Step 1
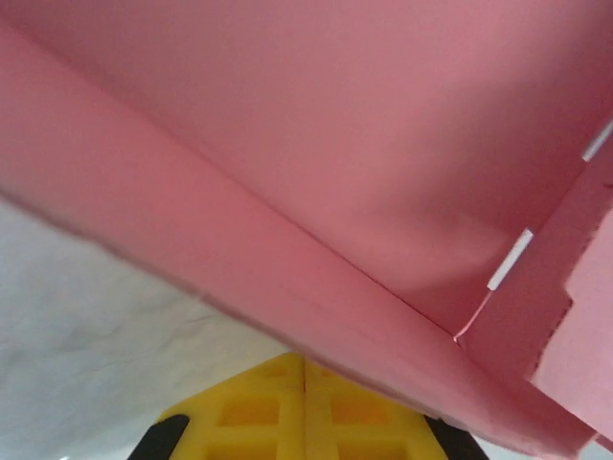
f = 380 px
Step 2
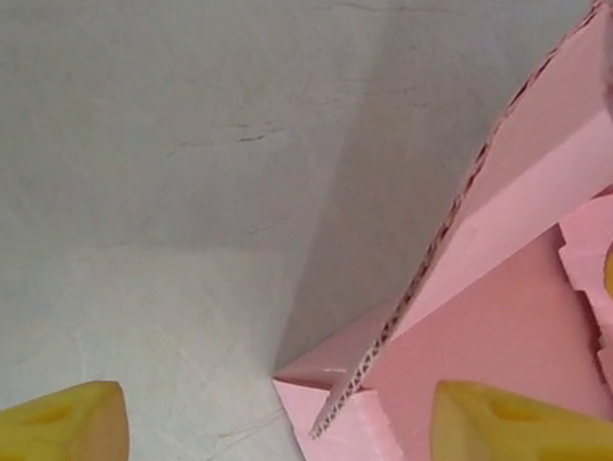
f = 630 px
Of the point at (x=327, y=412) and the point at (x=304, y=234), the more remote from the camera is the point at (x=304, y=234).
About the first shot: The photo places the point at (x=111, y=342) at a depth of 3.0 inches.
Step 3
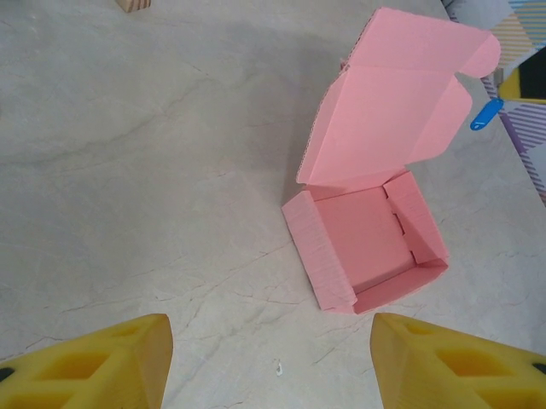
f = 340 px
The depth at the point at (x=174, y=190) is 10.8 inches.
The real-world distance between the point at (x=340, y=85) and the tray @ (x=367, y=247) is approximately 7.1 inches.
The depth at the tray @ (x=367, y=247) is 13.7 inches.
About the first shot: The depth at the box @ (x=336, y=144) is 3.1 inches.
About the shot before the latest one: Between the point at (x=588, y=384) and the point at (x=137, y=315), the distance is 7.6 inches.
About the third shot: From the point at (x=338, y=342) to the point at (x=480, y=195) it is 13.8 inches.
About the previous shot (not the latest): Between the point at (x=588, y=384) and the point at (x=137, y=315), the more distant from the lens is the point at (x=588, y=384).
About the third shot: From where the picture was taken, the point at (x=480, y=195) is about 19.5 inches away.
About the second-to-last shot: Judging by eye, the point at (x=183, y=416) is 6.7 inches from the camera.
